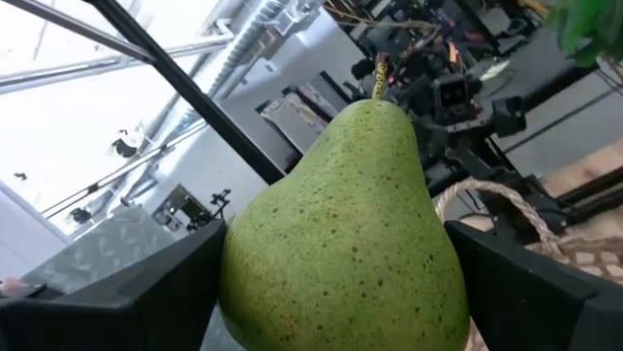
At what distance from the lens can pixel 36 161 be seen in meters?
3.410

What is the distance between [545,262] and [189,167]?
5.286 m

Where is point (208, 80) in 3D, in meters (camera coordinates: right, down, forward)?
(-1.496, -1.374, 4.583)

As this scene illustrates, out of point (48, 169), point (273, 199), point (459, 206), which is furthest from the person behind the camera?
point (48, 169)

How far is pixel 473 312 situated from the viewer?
0.295 ft

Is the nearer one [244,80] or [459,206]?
[459,206]

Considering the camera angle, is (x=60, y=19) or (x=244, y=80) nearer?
(x=60, y=19)

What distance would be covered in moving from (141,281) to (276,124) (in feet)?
15.084

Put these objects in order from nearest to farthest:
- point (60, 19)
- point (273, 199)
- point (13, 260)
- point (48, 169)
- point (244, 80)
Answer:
1. point (273, 199)
2. point (60, 19)
3. point (13, 260)
4. point (48, 169)
5. point (244, 80)

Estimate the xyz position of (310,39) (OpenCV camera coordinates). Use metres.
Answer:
(-0.017, -2.123, 4.981)

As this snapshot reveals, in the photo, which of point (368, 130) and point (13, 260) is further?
point (13, 260)

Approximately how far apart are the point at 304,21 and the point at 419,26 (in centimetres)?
191.5

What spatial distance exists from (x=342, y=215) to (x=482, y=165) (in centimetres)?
72.6

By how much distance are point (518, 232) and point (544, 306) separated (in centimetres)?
68.4

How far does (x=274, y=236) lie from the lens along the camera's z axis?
0.269ft

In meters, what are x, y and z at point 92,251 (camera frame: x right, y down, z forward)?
(-1.401, 0.487, 2.000)

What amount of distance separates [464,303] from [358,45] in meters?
5.333

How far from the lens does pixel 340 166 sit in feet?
0.304

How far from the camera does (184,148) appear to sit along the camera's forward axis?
194.84 inches

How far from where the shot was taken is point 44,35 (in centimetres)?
241.2

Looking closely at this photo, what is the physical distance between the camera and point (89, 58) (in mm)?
2628

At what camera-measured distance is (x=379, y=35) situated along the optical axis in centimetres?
372.8

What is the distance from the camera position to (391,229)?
3.15 inches
